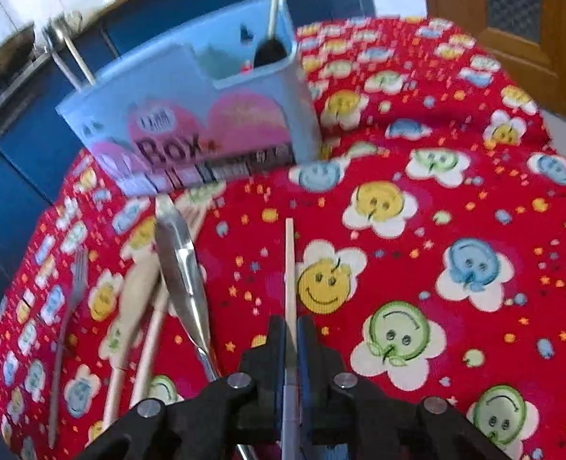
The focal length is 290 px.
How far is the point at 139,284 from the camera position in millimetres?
166

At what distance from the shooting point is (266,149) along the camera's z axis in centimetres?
19.0

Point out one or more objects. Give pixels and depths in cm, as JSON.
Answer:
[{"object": "red smiley tablecloth", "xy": [455, 253], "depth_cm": 12.3}, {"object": "pale chopstick", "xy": [290, 262], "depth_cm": 14.6}, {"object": "box", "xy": [202, 109], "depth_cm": 16.5}, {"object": "dark spoon", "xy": [271, 47], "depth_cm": 14.2}, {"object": "wooden spoon", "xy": [140, 291], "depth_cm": 16.2}, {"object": "metal knife", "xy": [183, 262], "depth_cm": 15.1}]

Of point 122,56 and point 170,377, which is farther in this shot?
point 122,56

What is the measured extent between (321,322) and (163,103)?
157mm

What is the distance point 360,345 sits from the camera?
0.113 metres

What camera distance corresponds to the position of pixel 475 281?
0.112 m

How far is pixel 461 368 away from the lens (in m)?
0.093

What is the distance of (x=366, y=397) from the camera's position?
68 millimetres

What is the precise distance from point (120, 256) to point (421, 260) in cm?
20.2

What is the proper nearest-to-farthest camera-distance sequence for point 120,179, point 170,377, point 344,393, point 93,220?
1. point 344,393
2. point 170,377
3. point 120,179
4. point 93,220

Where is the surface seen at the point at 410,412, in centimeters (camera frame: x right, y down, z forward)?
(3.5, 4.9, 6.3)

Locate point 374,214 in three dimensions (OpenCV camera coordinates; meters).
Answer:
(0.048, -0.008, 0.150)

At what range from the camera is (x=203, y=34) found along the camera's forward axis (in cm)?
17.7

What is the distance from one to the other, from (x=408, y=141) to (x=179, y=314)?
7.28 inches

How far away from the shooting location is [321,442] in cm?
6.3

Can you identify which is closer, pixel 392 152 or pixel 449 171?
pixel 449 171

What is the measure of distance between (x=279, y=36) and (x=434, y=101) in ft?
0.418
